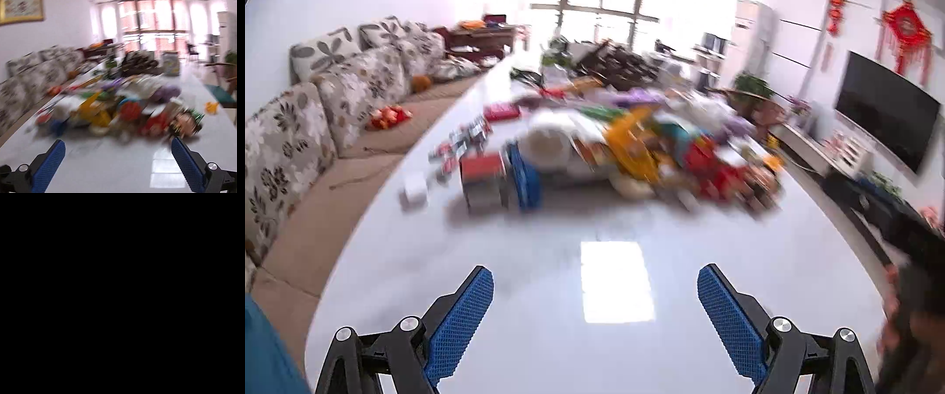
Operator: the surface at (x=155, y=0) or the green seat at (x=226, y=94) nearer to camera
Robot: Of the surface at (x=155, y=0) and the green seat at (x=226, y=94), the lower depth value goes to the green seat at (x=226, y=94).
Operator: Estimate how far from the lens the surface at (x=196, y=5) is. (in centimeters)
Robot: The estimated depth of the surface at (x=196, y=5) from the camera is 314 cm.
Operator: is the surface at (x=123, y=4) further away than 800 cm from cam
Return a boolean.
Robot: False
